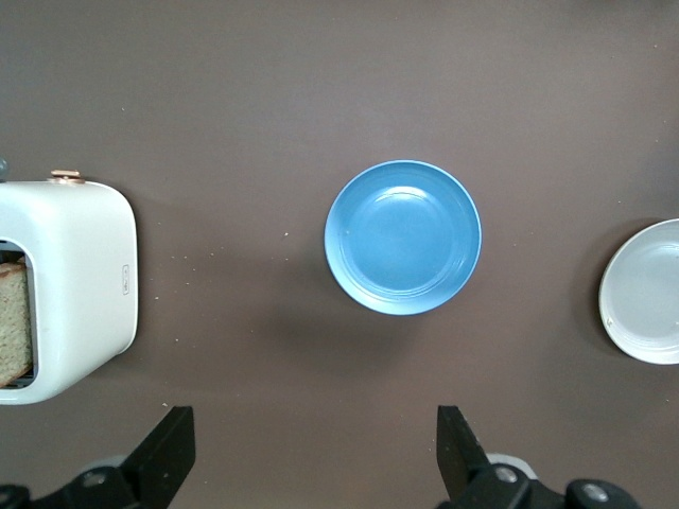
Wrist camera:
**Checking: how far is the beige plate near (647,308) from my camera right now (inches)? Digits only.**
21.7

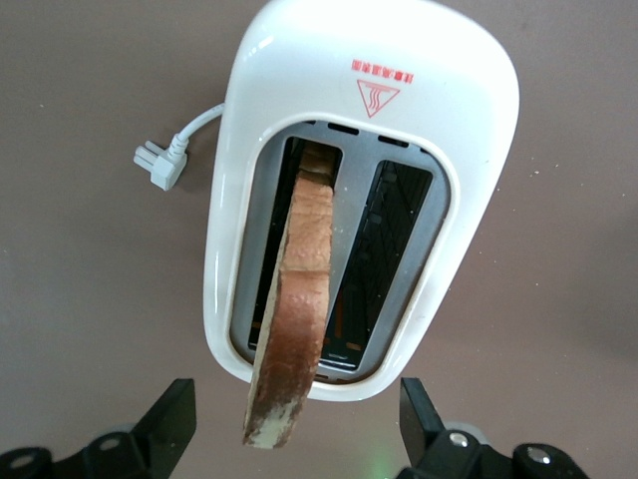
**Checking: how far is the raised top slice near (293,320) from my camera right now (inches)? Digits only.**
5.1

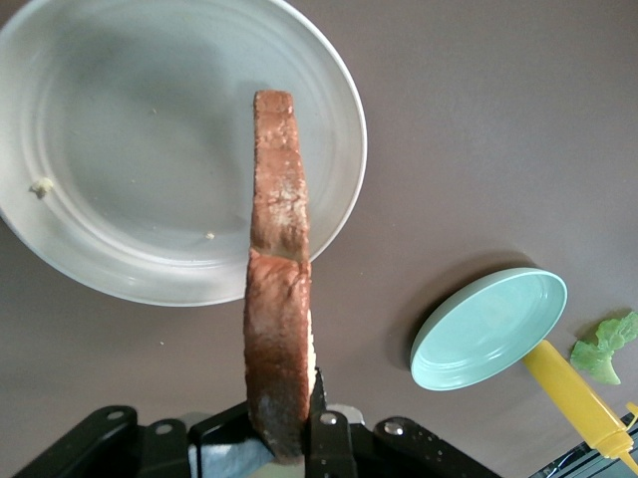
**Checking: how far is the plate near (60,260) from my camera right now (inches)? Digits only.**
8.6

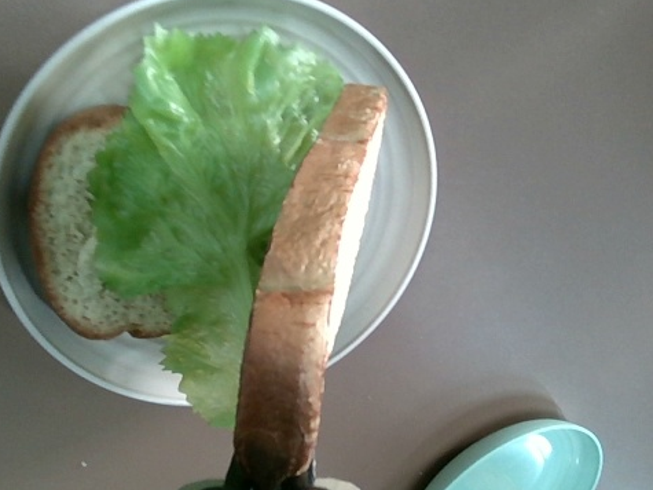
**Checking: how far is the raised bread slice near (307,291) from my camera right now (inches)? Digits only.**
4.3

